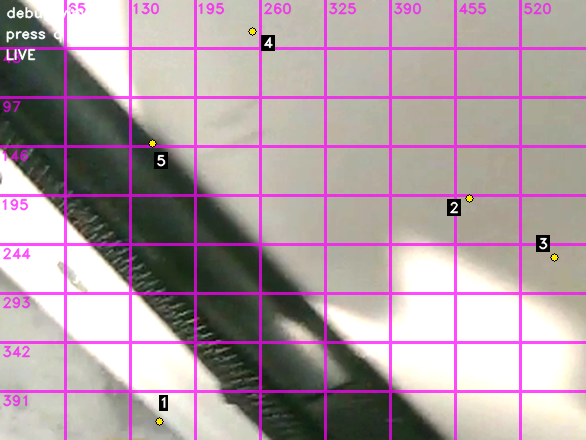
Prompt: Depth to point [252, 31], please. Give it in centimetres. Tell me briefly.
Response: Somewhere near 8.4 cm.

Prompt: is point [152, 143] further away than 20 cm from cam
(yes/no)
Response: no

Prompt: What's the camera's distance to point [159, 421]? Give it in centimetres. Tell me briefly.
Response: That's 23.2 cm.

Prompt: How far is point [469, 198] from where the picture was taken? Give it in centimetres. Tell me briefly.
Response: 7.9 cm from the camera.

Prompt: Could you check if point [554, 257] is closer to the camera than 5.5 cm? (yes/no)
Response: no

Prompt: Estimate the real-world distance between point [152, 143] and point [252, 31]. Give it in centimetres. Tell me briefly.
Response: Roughly 2.8 cm.

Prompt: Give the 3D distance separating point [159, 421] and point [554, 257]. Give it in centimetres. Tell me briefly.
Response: My estimate is 18.1 cm.

